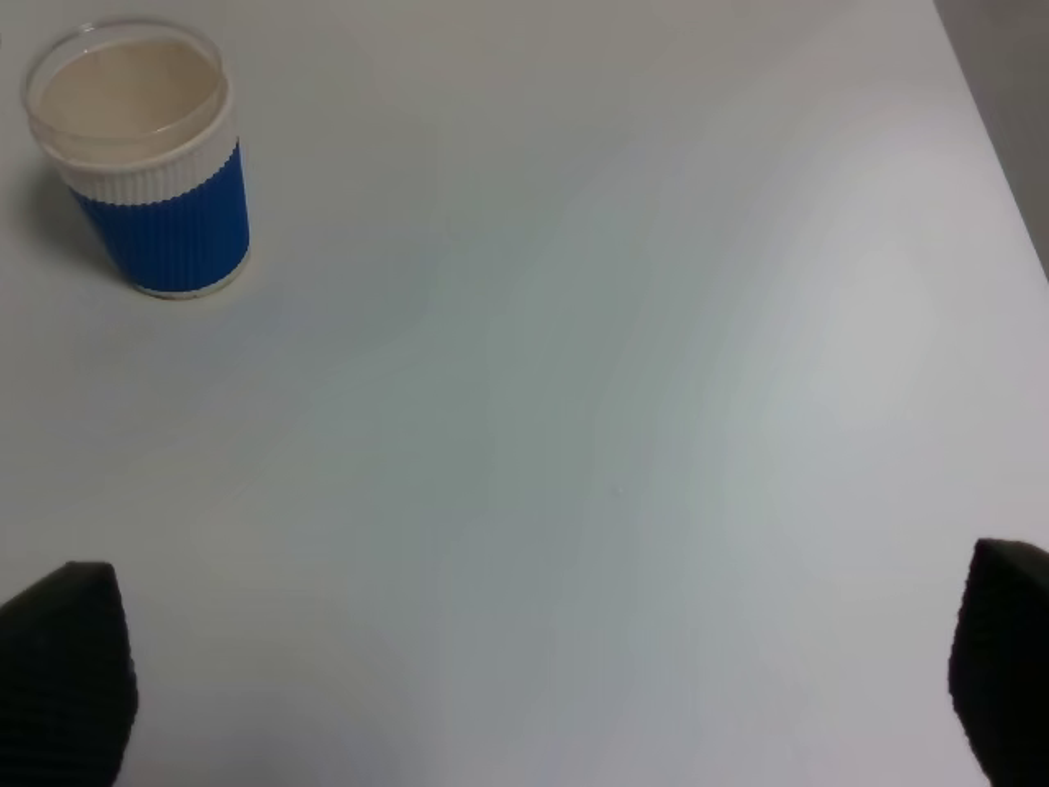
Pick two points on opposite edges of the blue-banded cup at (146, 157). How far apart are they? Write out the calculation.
Physical size ≈ 6.6 cm
Edges: (65, 181), (237, 132)
Size in pixels = √((237 - 65)² + (181 - 132)²) = 179 px
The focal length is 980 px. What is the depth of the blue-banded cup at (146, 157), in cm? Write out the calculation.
Distance from the camera = focal length · physical size / size in pixels = 980 · 6.6 / 179 = 36.1 cm
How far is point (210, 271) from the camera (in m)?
0.427
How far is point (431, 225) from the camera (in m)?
0.468
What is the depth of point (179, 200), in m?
0.383
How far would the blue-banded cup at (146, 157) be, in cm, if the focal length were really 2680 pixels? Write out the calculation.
Distance from the camera = focal length · physical size / size in pixels = 2680 · 6.6 / 179 = 98.8 cm
